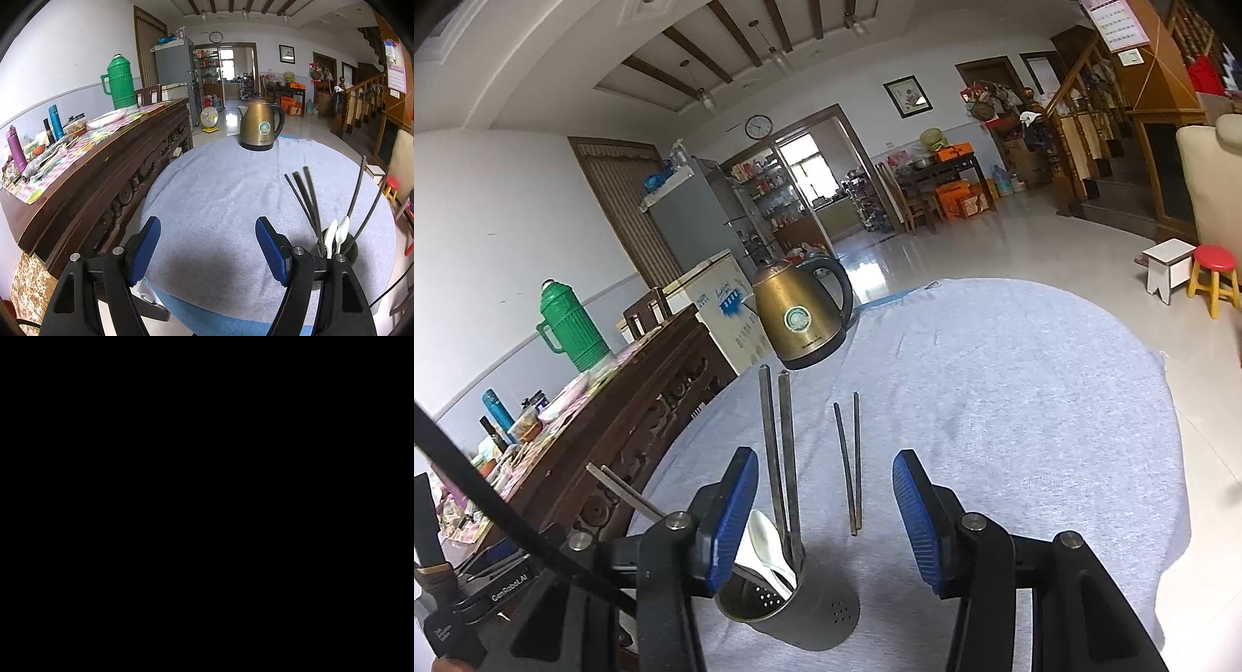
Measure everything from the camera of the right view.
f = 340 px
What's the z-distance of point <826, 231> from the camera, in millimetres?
4927mm

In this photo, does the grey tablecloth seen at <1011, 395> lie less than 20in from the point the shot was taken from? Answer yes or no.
Yes

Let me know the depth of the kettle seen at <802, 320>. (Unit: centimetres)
68.0cm

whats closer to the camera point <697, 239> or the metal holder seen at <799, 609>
The metal holder seen at <799, 609>

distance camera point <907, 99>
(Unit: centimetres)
380.8cm

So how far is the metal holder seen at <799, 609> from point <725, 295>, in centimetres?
224.3cm

